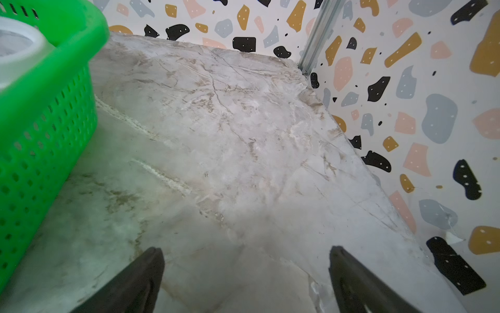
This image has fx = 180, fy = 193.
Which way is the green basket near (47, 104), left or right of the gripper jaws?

left

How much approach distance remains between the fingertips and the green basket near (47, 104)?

24 mm

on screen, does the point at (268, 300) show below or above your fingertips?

below

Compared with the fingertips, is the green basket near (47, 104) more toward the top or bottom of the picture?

top

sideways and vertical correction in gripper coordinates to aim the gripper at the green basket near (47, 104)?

98 mm to the left; 70 mm up

